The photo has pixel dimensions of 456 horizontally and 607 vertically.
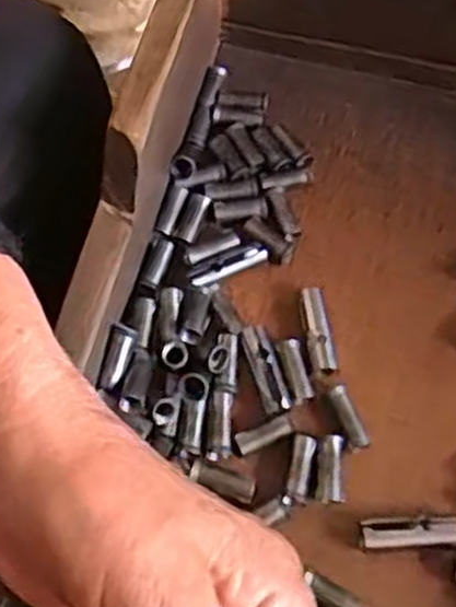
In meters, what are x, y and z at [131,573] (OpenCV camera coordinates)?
(-0.024, 0.065, 0.219)

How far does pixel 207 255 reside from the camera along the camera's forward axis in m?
0.38

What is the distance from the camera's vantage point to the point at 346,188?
411 mm

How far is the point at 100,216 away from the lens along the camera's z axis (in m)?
0.34

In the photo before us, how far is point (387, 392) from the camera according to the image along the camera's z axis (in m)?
0.37

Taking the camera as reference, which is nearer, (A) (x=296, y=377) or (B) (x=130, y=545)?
(B) (x=130, y=545)

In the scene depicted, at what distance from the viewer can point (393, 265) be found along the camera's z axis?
0.40 metres

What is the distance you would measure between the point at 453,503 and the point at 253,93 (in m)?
0.21

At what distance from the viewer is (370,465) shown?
1.177ft

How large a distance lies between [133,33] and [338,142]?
24.4cm

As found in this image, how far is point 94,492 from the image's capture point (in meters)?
0.23

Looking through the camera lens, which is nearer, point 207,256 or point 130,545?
point 130,545

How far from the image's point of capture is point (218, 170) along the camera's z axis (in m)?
0.40

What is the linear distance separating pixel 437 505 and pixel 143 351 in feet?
0.42

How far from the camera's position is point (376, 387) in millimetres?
373

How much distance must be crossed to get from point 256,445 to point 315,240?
104mm

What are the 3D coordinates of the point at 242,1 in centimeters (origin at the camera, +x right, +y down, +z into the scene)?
(0.8, -15.4, 41.3)

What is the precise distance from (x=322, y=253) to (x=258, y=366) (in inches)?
2.69

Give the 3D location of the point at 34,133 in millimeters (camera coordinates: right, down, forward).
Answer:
(-88, -77, 369)

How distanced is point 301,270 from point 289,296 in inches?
0.67
